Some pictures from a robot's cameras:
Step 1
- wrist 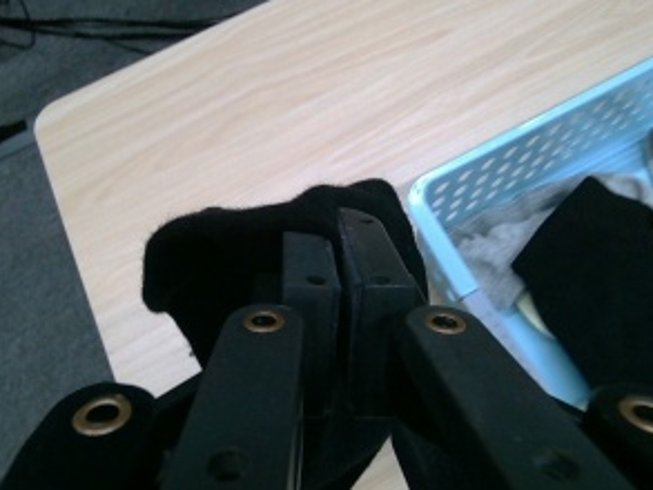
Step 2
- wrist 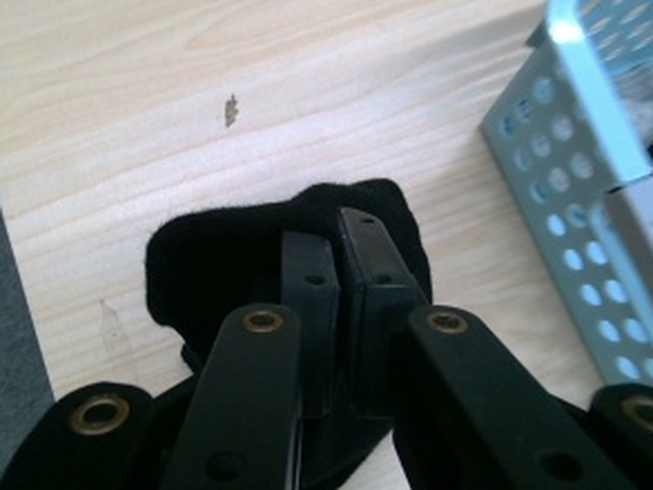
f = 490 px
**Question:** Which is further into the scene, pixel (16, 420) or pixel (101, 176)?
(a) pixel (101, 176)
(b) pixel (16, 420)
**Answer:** (b)

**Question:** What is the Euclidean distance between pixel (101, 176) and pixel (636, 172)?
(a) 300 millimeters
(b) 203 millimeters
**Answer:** (b)

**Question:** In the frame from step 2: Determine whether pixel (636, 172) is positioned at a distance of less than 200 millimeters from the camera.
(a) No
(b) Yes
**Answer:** (b)

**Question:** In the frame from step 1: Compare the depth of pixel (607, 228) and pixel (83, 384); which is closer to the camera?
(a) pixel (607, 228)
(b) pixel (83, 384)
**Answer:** (a)

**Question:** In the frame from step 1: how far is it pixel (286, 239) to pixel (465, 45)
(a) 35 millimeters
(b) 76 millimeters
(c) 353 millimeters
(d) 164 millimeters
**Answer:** (c)

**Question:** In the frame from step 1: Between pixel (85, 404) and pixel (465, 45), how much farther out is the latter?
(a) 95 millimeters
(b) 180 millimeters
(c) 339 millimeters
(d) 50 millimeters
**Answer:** (c)

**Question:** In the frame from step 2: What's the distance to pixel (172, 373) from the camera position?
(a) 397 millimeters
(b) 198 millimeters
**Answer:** (b)

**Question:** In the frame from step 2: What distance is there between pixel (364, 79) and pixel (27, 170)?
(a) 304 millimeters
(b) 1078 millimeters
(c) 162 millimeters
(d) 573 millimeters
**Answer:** (c)

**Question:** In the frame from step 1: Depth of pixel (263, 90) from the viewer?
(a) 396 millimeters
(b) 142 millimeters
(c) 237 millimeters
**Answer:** (a)

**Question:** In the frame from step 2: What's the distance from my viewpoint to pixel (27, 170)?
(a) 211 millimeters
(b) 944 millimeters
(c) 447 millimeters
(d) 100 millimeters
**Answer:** (a)

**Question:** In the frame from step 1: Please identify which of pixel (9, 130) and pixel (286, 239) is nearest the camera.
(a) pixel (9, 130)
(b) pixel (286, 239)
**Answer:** (b)

